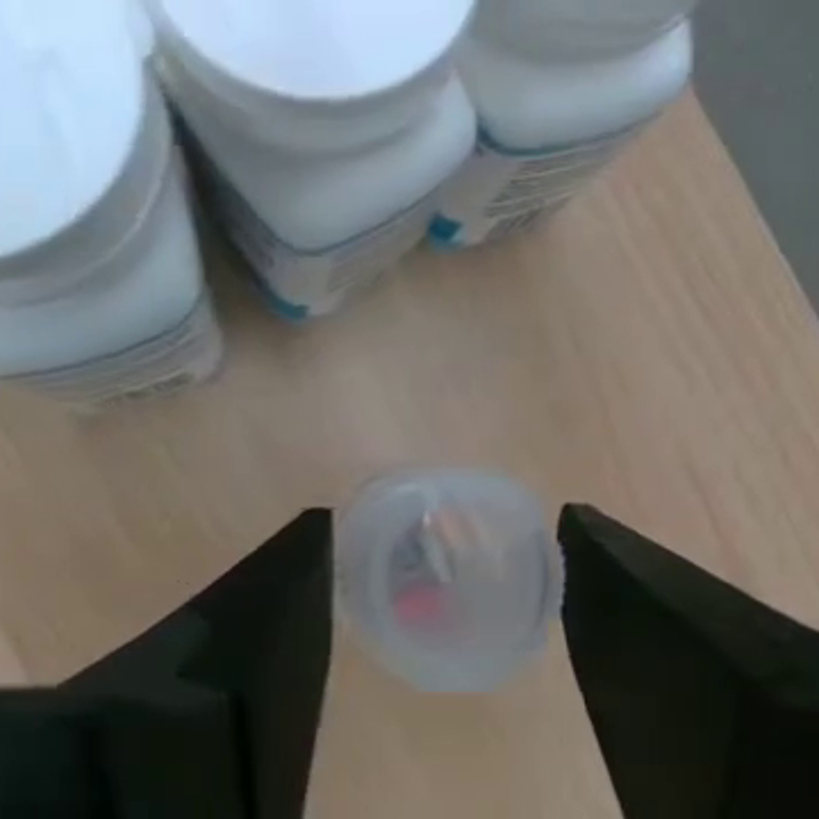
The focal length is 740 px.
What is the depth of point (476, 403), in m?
0.165
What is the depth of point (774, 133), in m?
1.321
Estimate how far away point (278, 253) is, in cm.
11.6
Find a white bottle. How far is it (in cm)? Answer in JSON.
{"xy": [317, 94], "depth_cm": 8.3}
